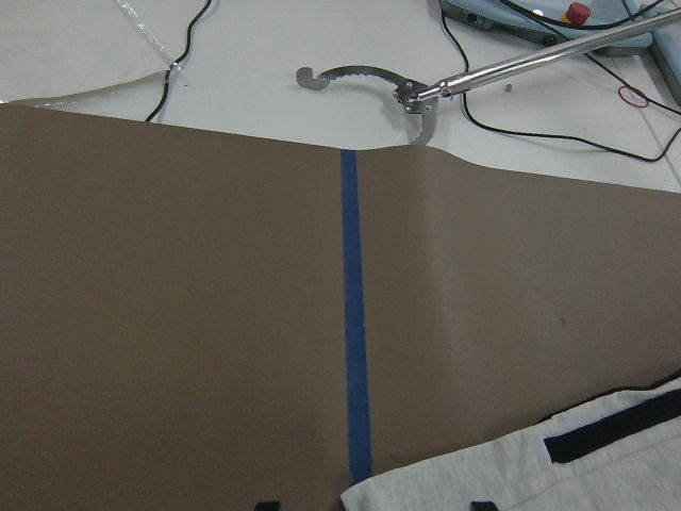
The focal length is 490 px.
camera depth of the surface at <359, 32>:
23.4 inches
z offset the surface at <565, 98> from the surface at <609, 493>:
14.8 inches
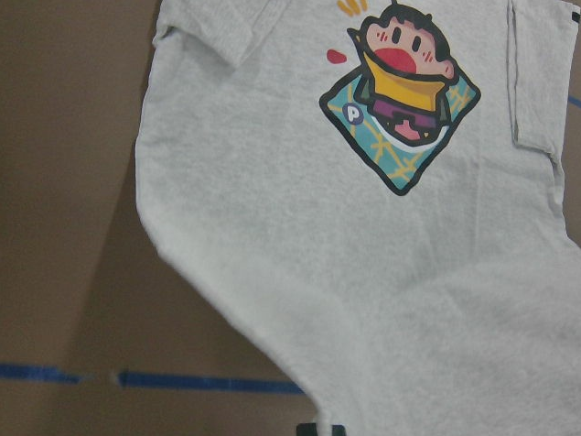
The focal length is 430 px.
camera depth of the surface at <224, 138>:
14.7 inches
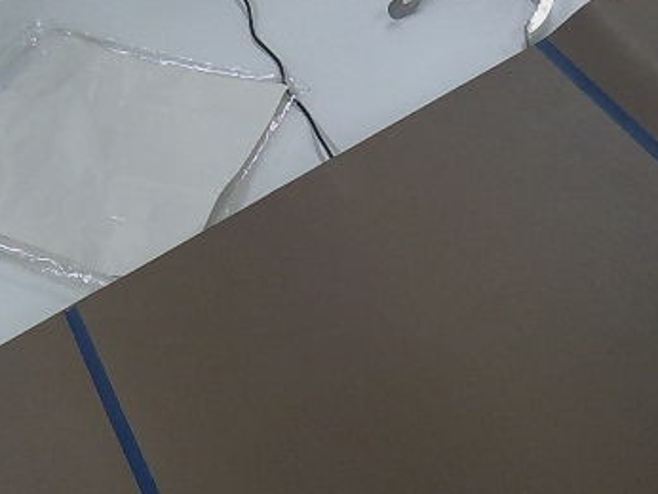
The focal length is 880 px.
camera depth of the surface at <546, 38>:
26.8 inches
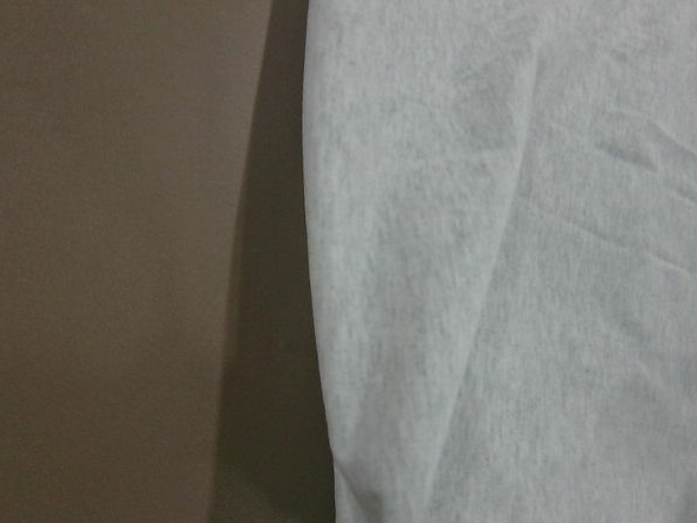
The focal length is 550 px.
camera depth of the surface at <291, 239>:
7.4 inches
